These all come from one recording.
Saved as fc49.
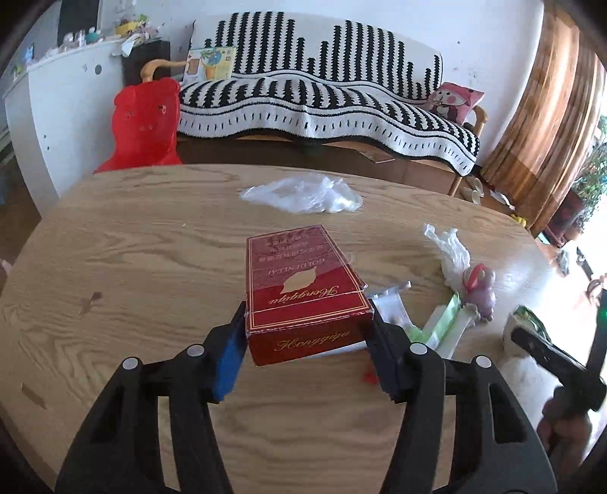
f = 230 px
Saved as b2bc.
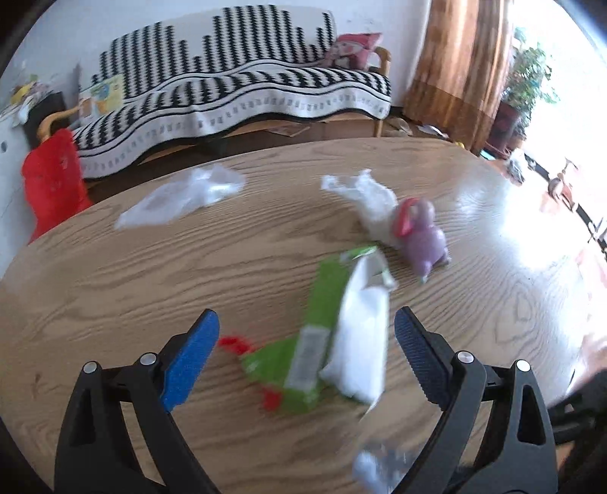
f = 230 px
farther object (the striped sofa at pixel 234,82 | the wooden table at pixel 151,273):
striped sofa
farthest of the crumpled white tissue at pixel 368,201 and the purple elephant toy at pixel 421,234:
crumpled white tissue
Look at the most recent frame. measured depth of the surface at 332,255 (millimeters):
222
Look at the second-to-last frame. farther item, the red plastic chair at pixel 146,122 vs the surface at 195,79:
surface at 195,79
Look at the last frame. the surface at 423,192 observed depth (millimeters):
302
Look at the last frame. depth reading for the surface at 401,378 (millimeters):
147
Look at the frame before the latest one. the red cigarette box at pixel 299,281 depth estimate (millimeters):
117
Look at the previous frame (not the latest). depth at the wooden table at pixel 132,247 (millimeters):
238
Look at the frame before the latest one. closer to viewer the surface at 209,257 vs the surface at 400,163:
surface at 209,257
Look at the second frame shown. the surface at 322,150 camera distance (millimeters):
361
